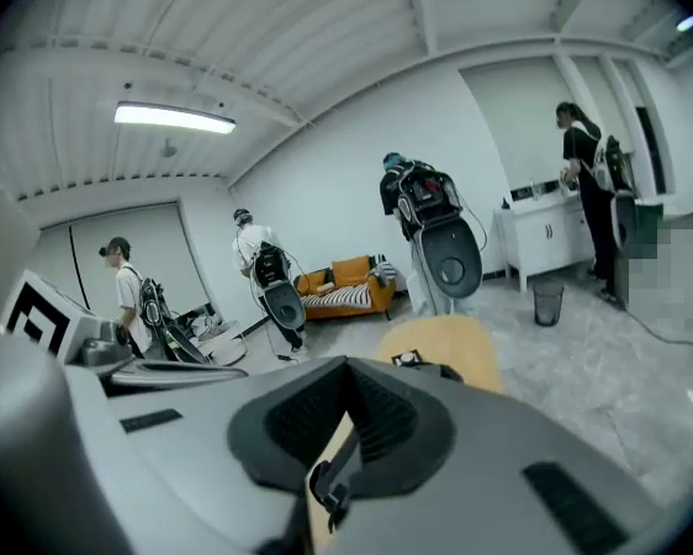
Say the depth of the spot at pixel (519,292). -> 134cm
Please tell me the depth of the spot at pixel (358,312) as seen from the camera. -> 197cm
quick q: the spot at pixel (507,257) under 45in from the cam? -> No
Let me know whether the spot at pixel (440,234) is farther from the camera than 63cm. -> Yes
